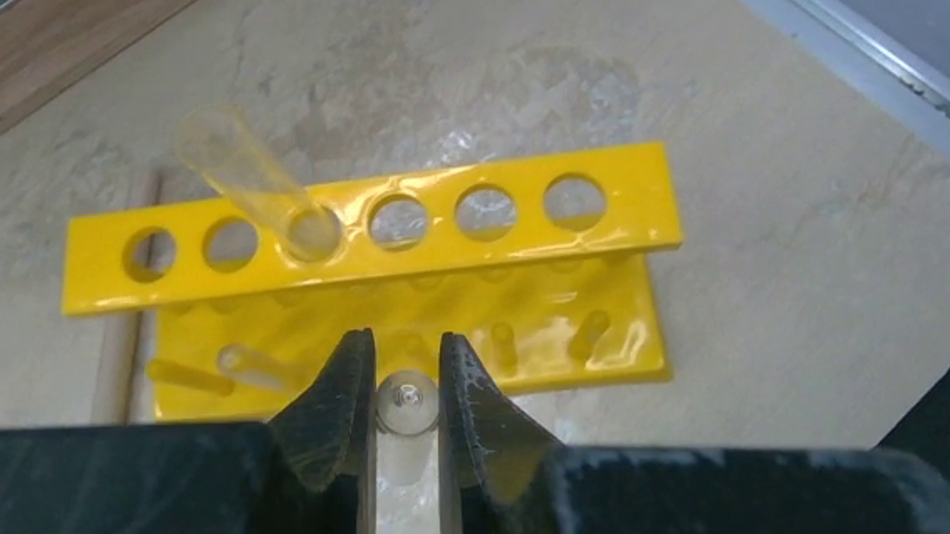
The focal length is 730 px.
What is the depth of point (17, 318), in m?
0.369
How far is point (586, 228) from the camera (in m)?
0.255
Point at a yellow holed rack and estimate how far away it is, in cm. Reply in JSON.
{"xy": [536, 287], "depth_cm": 32.5}
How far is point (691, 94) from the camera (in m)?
0.364
